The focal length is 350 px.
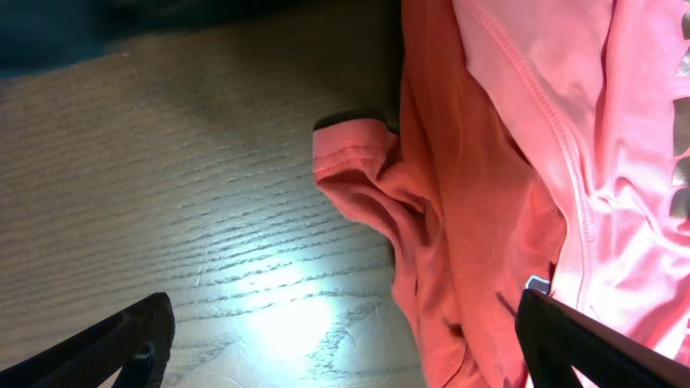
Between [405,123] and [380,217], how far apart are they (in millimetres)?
44

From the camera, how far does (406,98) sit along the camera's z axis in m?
0.15

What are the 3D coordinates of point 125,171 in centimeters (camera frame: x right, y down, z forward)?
(-10.1, -1.0, 16.2)

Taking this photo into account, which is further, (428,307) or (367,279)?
(367,279)

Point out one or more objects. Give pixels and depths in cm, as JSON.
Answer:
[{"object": "coral-pink T-shirt sleeve", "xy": [367, 177], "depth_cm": 16.2}]

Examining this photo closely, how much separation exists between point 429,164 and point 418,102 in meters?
0.03

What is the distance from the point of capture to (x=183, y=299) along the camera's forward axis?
0.18 meters

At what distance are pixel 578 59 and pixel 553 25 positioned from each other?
0.81 inches

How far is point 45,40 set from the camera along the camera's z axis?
146 mm

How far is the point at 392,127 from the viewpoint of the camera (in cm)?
16.8

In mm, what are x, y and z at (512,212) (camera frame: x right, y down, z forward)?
(77, 9, 156)

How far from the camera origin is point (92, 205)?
0.539 ft

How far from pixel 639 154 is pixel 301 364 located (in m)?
0.21

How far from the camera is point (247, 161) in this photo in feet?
0.55

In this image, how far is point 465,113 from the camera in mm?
150

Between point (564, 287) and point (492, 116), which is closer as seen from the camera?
point (492, 116)

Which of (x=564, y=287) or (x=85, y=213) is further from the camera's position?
(x=564, y=287)

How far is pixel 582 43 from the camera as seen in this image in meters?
0.16
